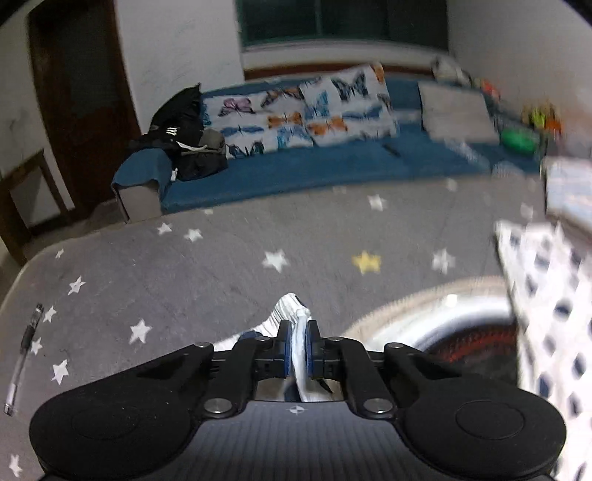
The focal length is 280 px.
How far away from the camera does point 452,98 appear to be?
1398 millimetres

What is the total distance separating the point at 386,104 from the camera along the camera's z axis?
4.658ft

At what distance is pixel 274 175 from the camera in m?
1.103

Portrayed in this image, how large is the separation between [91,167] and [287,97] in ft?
5.143

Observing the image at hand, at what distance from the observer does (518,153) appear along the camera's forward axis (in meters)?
1.234

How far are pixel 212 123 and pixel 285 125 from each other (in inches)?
16.32

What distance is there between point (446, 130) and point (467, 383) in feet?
6.151

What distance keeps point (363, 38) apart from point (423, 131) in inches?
45.23

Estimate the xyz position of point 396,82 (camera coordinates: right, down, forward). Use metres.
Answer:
(0.620, -1.131, 1.422)

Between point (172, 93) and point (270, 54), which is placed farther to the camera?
point (270, 54)

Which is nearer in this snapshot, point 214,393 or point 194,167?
point 214,393

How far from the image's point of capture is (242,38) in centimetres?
168.4

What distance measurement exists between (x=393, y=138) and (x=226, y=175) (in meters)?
0.968

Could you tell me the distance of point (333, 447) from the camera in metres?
0.048

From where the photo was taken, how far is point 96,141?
1.492 metres

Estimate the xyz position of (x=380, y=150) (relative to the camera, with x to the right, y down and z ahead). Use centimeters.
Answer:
(40.6, -54.5, 126.8)

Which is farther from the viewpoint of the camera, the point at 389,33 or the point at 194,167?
the point at 389,33

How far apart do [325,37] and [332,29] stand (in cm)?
10.5

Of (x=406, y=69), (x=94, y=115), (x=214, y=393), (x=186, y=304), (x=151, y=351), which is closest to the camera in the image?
(x=214, y=393)

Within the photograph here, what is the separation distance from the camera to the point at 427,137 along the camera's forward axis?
146.2cm

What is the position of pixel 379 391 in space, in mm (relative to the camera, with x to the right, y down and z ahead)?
(21, 35, 65)

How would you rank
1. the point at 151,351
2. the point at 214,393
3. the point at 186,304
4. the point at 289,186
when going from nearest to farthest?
1. the point at 214,393
2. the point at 151,351
3. the point at 186,304
4. the point at 289,186

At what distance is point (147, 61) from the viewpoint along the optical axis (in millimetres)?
1204
